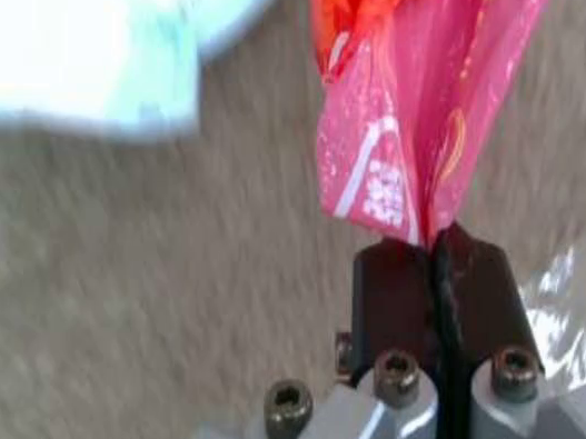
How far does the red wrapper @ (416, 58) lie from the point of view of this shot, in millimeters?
111 millimeters
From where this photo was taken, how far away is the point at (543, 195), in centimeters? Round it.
13 centimeters
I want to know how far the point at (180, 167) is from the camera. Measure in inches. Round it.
6 inches
